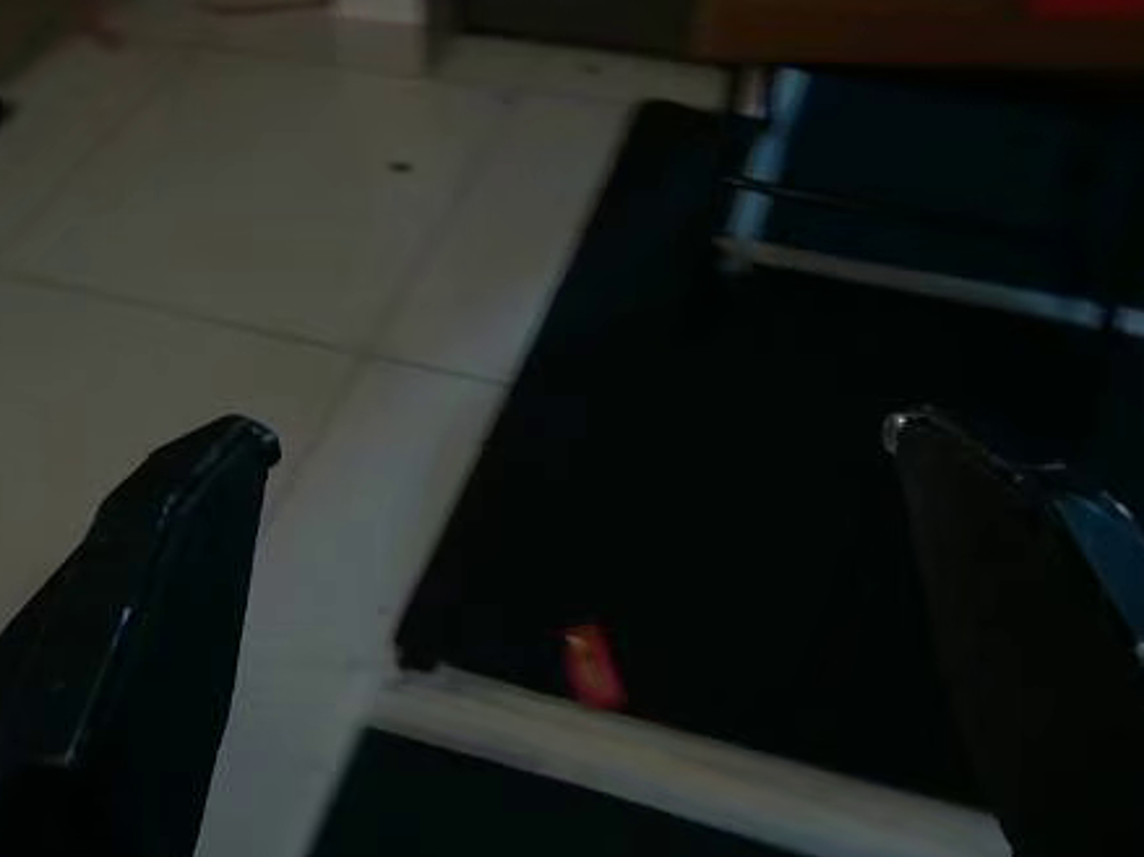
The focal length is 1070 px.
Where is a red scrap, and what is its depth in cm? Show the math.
Pixel: (590, 662)
Endpoints: (581, 627), (602, 710)
Apparent size = √((602 - 581)² + (710 - 627)²) = 86 px
Real size ≈ 7.3 cm
Depth = focal length × real size / apparent size = 1070 × 7.3 / 86 = 90.8 cm
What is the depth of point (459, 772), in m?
0.856
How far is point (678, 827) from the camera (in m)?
0.811
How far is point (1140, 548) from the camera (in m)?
0.077
